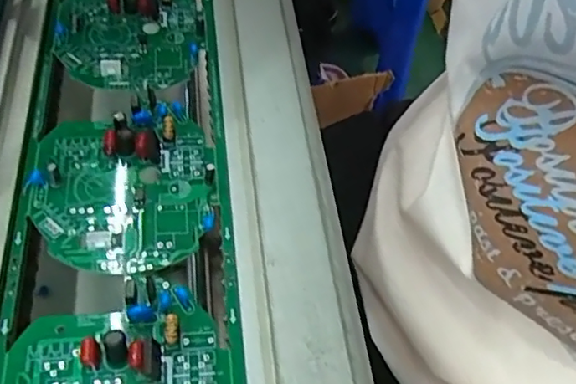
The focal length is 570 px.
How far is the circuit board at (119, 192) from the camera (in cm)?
26.4
